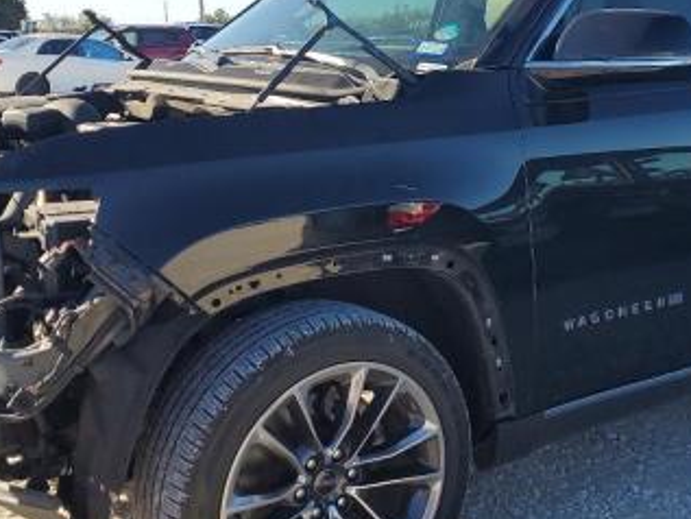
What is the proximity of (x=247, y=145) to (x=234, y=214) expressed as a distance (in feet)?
0.65

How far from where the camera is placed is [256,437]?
2726 mm

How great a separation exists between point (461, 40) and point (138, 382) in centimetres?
143

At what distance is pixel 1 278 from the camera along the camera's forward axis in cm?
267

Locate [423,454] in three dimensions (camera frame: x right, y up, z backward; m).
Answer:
(0.23, -0.56, -3.01)

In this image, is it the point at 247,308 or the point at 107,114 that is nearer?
the point at 247,308

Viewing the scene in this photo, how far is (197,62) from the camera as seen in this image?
156 inches

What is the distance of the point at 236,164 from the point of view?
2.67m

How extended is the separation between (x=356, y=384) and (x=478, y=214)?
1.91 feet

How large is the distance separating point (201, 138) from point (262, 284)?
40 centimetres

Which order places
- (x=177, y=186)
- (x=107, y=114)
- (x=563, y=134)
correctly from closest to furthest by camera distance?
1. (x=177, y=186)
2. (x=563, y=134)
3. (x=107, y=114)

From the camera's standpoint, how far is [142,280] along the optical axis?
251cm

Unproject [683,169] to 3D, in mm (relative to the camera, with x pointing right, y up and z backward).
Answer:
(1099, 293, -3296)

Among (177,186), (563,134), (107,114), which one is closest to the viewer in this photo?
(177,186)

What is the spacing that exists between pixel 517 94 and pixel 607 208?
458mm

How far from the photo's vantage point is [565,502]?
3.73 meters

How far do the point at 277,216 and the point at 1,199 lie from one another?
70 cm

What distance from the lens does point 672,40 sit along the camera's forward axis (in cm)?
287

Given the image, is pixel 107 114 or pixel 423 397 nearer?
pixel 423 397

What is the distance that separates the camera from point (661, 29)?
2855 mm

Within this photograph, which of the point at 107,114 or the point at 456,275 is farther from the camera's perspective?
the point at 107,114

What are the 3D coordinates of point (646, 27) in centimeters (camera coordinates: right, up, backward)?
(85, 65, -284)

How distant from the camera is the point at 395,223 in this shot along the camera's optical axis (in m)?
2.82
